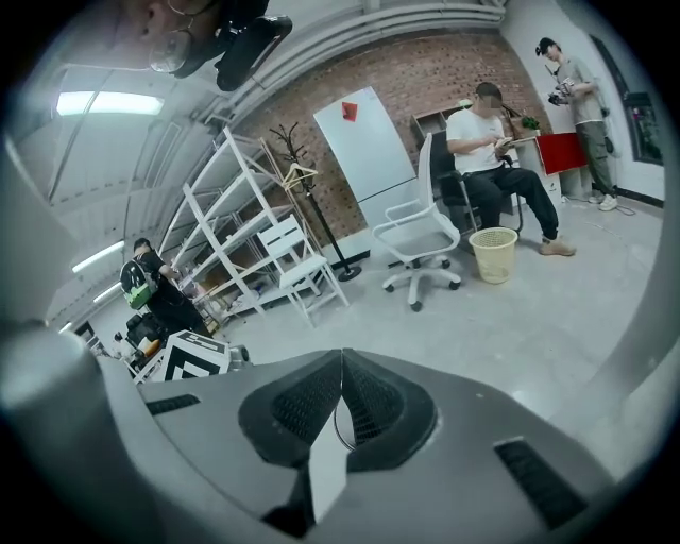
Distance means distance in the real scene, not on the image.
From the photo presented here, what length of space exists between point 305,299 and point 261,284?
3.812 ft

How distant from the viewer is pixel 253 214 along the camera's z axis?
2.074 m

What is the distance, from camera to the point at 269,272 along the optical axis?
7.978 ft

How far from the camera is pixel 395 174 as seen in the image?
1.105m

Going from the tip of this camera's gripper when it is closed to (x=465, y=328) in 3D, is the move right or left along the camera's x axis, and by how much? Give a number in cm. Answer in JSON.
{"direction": "right", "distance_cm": 59.4}

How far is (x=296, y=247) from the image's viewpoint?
2130 mm

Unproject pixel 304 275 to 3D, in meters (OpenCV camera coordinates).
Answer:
(-0.254, 0.025, 1.110)

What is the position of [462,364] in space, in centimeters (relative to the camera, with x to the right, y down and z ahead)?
(48.4, 36.9, 49.5)

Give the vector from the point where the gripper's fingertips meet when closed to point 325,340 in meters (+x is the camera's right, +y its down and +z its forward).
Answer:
(-0.095, 0.412, 0.933)

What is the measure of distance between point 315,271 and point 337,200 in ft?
2.963

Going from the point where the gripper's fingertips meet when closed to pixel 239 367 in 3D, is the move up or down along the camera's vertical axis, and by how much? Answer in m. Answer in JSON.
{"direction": "down", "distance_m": 0.054}

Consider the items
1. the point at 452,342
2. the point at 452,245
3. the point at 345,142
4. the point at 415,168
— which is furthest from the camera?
the point at 415,168

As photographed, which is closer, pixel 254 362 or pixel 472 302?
pixel 472 302

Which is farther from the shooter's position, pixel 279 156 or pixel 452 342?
pixel 279 156

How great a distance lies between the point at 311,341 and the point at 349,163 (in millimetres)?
1391

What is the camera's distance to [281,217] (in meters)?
1.992

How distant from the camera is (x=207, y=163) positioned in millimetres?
1810

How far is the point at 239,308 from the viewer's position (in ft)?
7.017

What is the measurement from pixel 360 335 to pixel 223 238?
2678 millimetres

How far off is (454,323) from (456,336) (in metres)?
0.081

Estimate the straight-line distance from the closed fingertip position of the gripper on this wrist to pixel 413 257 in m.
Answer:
0.775

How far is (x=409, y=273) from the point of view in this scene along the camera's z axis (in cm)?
103.6

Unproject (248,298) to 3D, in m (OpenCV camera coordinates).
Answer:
(-1.220, 0.342, 1.939)

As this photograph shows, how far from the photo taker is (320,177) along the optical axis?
1.762 metres

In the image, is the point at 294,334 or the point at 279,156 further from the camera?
the point at 279,156

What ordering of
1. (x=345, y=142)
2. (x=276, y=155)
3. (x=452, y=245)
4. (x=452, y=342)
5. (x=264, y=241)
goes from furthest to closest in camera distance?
(x=276, y=155), (x=264, y=241), (x=345, y=142), (x=452, y=245), (x=452, y=342)

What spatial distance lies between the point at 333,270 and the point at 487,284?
1.776 metres
